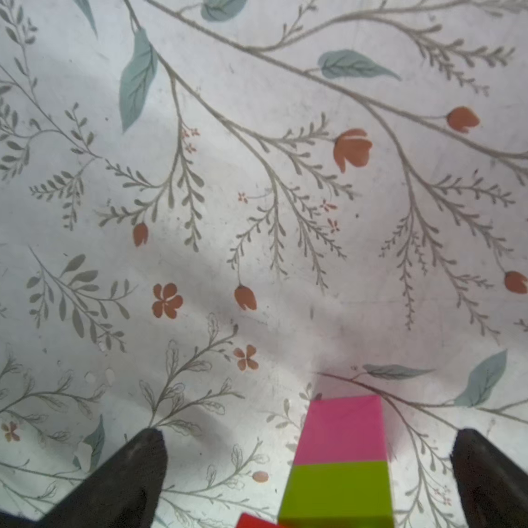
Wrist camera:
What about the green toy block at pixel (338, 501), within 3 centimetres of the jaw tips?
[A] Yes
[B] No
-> [A] Yes
